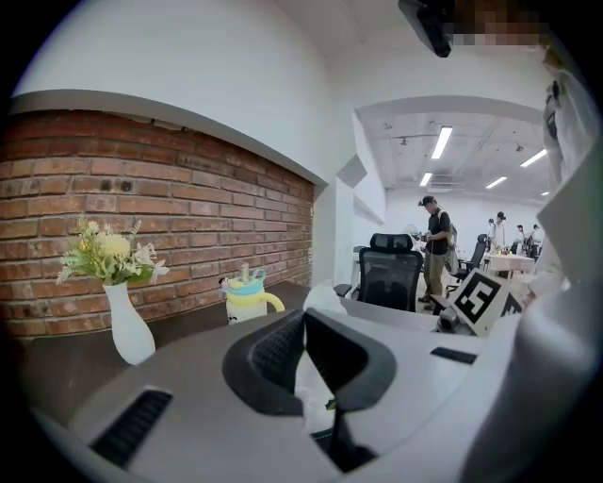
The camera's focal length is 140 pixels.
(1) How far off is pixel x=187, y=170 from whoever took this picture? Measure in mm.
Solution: ~397 millimeters
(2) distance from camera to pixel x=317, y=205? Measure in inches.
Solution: ~42.3 inches
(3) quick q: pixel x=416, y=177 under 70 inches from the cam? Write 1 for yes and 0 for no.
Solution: 0
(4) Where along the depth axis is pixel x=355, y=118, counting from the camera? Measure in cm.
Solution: ~89.6 centimeters
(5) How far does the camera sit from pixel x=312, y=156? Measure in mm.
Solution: ~801 millimeters
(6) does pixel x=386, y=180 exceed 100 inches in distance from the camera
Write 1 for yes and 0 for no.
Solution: 1
